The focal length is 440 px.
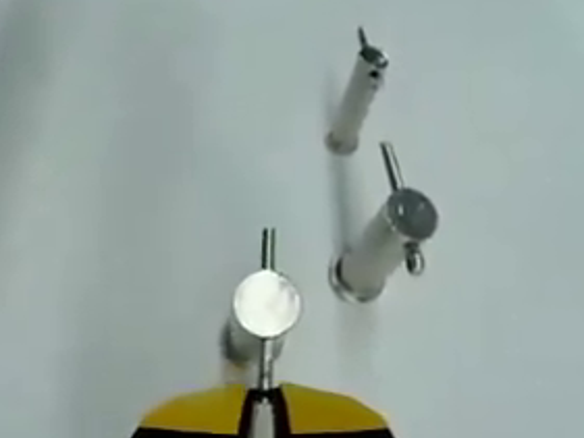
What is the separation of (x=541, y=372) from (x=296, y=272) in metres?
0.140

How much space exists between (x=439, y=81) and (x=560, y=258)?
0.445 ft

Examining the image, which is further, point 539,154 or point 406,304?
point 539,154

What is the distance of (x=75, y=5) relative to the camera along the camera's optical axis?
257 millimetres

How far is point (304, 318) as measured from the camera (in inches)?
7.45

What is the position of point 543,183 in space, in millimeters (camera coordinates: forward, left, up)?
(246, -160, 20)

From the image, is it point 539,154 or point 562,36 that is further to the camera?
point 562,36

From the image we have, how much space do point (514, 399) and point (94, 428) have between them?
0.629 ft

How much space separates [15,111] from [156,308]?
0.146m

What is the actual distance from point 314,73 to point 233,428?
0.708 ft

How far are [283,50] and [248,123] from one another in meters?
0.064

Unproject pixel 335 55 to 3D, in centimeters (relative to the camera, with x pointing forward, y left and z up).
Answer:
(26.5, -2.9, 10.3)

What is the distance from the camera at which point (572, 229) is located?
0.770ft

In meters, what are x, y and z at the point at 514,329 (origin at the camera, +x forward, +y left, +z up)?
(0.201, -0.115, -0.057)

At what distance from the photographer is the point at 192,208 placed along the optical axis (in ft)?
0.668

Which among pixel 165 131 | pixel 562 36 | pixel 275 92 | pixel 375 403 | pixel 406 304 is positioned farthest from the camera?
pixel 562 36

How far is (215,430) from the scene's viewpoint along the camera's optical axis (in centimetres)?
8.4

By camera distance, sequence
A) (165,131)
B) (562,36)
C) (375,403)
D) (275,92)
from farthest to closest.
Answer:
(562,36) → (275,92) → (165,131) → (375,403)

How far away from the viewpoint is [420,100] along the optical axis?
10.17 inches

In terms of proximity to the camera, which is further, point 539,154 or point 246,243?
point 539,154

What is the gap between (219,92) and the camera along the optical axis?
23.7 cm

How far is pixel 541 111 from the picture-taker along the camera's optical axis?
0.909 ft

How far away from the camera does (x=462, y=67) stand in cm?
28.2
